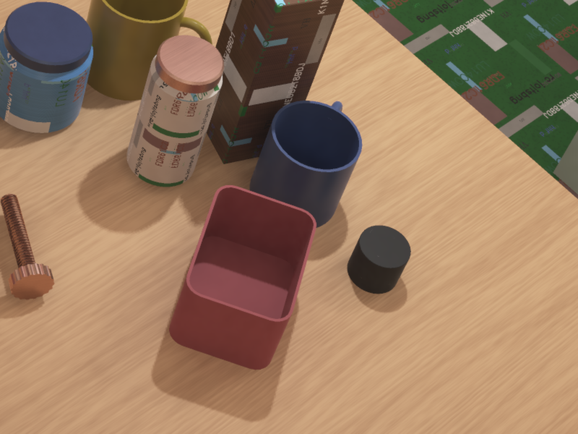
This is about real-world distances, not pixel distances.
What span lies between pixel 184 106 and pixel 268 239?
0.495ft

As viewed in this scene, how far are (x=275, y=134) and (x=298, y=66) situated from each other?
0.080m

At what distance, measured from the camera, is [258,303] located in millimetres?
1486

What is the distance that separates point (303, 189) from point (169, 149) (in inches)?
5.11

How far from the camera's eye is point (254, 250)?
152.4 centimetres

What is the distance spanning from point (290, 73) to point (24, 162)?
26.3cm

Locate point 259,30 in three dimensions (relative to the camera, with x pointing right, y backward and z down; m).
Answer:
(-0.026, -1.462, -0.167)

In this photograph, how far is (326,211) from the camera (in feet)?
5.081

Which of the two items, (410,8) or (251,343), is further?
(410,8)

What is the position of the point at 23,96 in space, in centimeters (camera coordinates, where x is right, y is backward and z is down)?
(-24.6, -150.6, -11.1)

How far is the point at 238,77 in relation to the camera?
151.8 centimetres

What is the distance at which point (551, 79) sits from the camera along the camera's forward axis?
9.210 ft

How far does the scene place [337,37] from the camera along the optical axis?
5.708ft

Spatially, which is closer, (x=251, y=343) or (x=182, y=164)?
(x=251, y=343)

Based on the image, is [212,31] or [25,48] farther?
[212,31]

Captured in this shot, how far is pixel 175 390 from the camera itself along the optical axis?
1408 mm

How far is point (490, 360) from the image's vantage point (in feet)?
4.979

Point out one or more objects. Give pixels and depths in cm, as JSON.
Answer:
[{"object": "jar", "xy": [175, 111], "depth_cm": 146.0}, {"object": "mug", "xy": [313, 147], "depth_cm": 158.9}]
